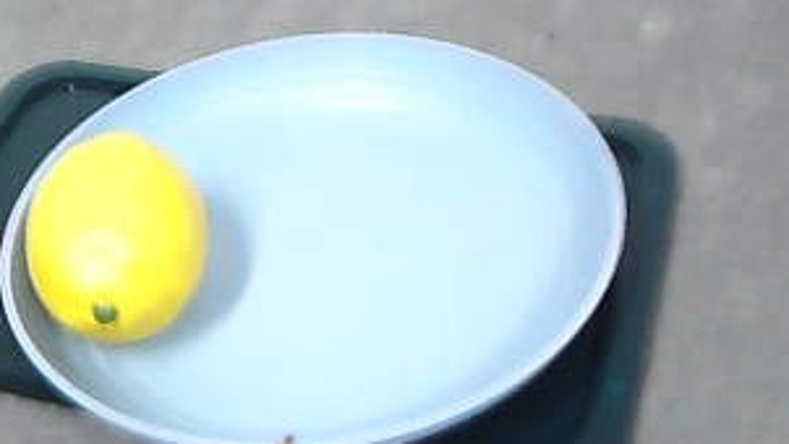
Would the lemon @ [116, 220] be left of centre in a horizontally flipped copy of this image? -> No
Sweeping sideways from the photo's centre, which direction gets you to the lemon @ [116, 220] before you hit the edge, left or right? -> Left
